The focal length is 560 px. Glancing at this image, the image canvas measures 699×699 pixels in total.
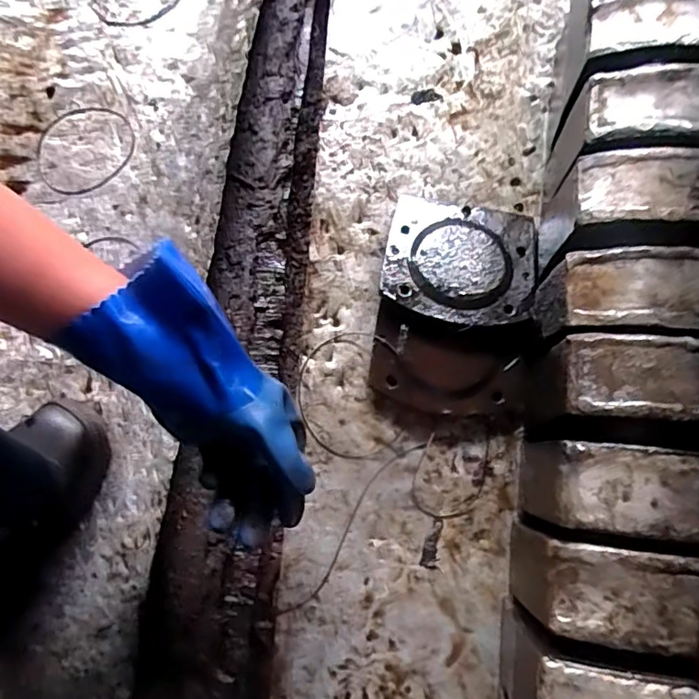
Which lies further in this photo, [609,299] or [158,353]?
[609,299]

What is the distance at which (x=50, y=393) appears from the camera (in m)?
0.604

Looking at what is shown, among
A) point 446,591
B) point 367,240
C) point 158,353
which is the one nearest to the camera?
point 158,353

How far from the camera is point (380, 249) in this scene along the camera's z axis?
2.016 feet

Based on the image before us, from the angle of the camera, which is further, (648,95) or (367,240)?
(367,240)

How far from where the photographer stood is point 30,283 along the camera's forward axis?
1.131 feet

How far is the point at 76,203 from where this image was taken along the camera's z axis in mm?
685

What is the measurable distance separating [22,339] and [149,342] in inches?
13.58

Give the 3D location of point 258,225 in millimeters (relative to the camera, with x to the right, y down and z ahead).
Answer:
(-102, -140, 629)

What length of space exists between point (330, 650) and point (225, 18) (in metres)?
0.754

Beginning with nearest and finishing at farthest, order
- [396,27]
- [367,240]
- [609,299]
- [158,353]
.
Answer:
[158,353]
[609,299]
[367,240]
[396,27]

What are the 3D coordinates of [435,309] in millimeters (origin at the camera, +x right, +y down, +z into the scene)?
(87, -41, 564)

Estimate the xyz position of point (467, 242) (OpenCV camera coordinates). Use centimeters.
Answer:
(12.6, -11.5, 59.3)

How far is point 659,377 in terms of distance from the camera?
40.0cm

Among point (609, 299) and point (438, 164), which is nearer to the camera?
point (609, 299)

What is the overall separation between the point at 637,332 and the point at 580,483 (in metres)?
0.119

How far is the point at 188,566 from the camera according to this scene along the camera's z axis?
1.770ft

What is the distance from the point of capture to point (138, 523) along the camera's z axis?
0.536 metres

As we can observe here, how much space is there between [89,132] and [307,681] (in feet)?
2.257

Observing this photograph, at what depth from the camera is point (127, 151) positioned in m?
0.697

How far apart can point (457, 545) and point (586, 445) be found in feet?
0.671

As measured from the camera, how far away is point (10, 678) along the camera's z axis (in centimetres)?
54.6

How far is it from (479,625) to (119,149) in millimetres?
681
